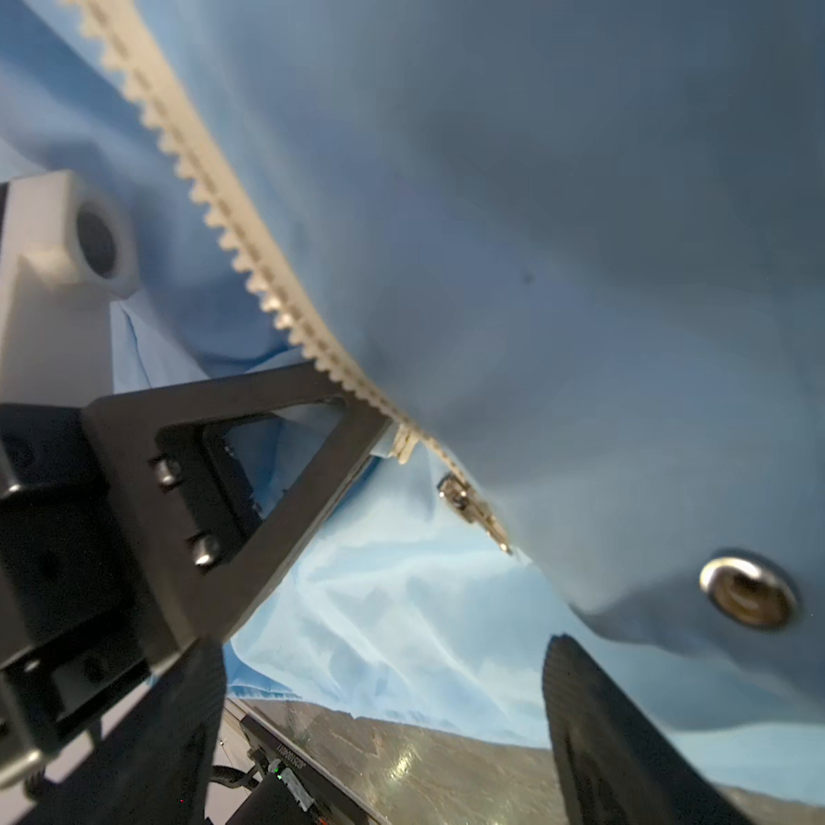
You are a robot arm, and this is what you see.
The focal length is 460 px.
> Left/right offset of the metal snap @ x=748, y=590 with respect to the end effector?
right: 5.3 cm
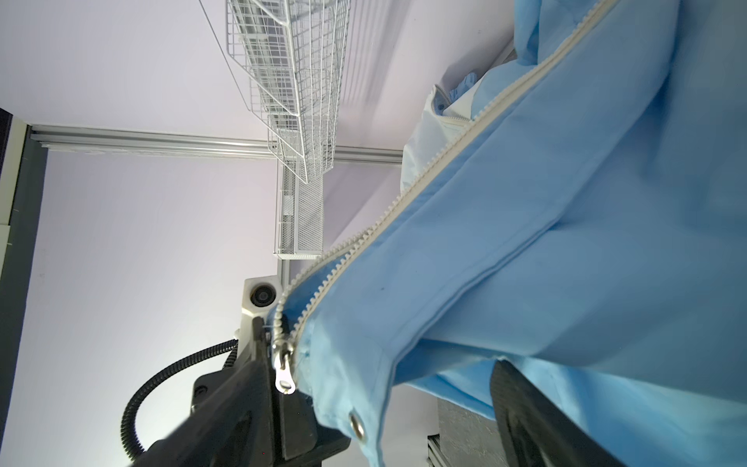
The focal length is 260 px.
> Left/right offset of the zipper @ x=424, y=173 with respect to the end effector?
right: 2.3 cm
